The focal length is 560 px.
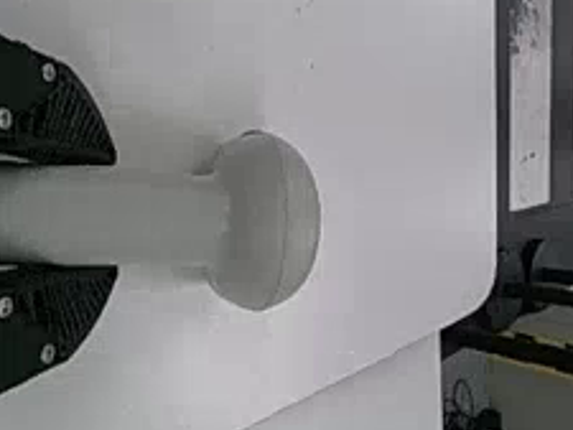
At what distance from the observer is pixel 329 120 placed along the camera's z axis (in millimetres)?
307

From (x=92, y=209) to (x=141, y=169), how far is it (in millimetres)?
40

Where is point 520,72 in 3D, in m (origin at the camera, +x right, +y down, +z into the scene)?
(0.933, -0.569, 2.180)

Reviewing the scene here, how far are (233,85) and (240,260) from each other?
0.289 ft

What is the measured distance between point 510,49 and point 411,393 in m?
1.971

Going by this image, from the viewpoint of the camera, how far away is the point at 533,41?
7.335ft

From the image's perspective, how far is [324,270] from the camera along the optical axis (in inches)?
12.22

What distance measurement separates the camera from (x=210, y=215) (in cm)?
21.8

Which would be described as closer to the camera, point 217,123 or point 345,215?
point 217,123

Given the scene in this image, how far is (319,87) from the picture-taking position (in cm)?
30.0

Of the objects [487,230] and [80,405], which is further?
[487,230]

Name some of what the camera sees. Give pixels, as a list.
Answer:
- scanner (263, 220)

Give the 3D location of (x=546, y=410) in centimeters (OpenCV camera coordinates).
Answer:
(94.5, 71.4, 199.9)

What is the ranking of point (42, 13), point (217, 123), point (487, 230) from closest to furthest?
point (42, 13) → point (217, 123) → point (487, 230)

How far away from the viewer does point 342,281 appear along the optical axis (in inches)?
12.68

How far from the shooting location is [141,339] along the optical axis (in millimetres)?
234

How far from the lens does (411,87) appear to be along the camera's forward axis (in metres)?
0.359

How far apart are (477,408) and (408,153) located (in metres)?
1.976
